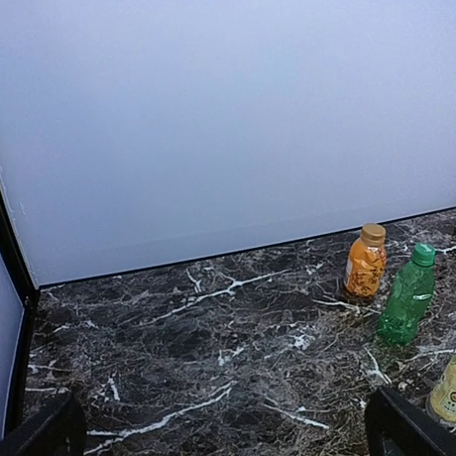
Q1. Does 10 cm of forward motion undershoot the green cap @ (423, 253), in terms of where the gripper's fingertips end up? (yes/no)
A1. Yes.

Q2. Determine whether the green cap @ (423, 253) lies to the left or right of the gripper fingers in image coordinates.
A2. Right.

